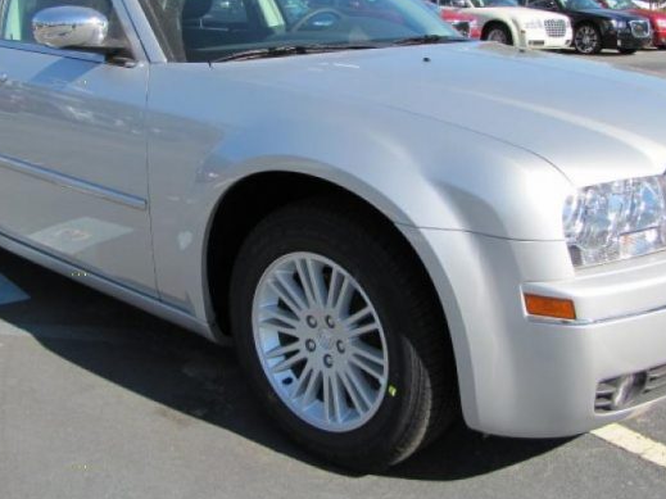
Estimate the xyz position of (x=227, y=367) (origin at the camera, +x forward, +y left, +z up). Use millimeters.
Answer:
(3624, 419, -469)

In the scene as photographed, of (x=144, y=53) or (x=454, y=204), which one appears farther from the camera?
(x=144, y=53)

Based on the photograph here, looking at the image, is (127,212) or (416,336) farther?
(127,212)

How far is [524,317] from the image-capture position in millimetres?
2276

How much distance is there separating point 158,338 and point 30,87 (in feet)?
3.84

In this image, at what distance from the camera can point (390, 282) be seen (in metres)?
2.48

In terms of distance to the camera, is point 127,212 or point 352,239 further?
point 127,212

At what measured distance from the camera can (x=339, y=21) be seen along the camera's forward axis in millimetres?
3646

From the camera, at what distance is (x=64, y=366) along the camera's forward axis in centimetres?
362

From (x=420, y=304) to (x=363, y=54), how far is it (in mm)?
1205

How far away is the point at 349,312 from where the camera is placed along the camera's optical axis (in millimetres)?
2730

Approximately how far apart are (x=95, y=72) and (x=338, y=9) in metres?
1.04

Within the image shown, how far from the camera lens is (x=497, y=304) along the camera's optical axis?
7.54 ft

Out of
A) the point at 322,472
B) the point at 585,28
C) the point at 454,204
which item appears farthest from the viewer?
the point at 585,28

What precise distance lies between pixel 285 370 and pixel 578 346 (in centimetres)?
103

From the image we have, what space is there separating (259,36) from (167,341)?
1357 mm

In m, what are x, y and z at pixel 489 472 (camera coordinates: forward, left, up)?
(2.83, -0.48, -0.69)

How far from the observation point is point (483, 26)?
62.1 feet

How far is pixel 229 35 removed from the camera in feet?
11.0

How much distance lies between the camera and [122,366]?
3616 millimetres

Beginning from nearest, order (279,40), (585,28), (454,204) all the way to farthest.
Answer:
1. (454,204)
2. (279,40)
3. (585,28)

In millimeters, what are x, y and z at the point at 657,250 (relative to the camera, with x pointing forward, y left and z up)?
(2382, -853, -3)

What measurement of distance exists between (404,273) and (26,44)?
2.23 meters
